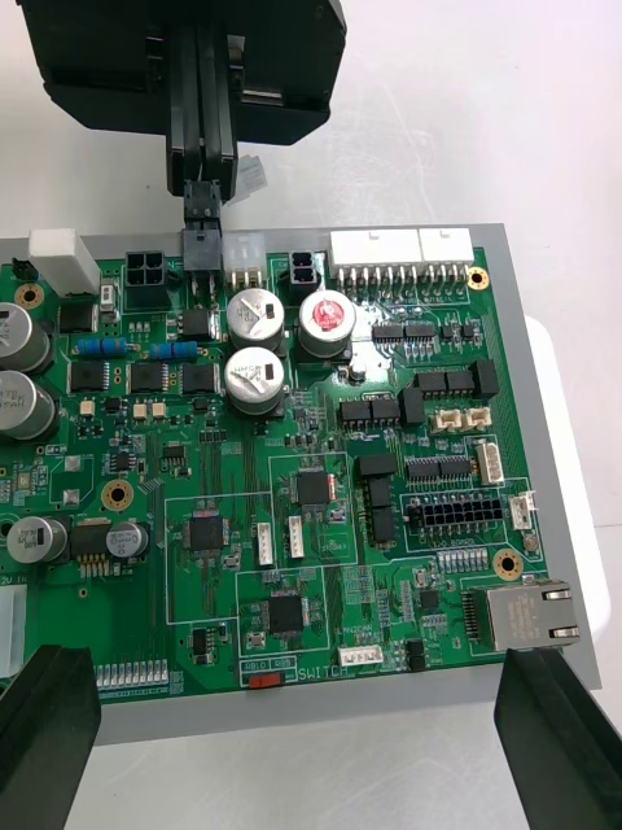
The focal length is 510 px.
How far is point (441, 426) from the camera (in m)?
0.158
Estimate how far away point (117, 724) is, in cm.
13.8
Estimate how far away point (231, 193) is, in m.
0.182
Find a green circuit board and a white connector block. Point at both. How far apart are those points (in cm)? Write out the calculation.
Green circuit board: at (398, 568), depth ≈ 15.3 cm
White connector block: at (64, 261), depth ≈ 15.2 cm
Offset across the image ≈ 13.6 cm
Depth offset = 15.3 - 15.2 = 0.1 cm
Straight-line distance = √(offset across the image² + depth offset²) = √(13.6² + 0.1²) = 13.6 cm
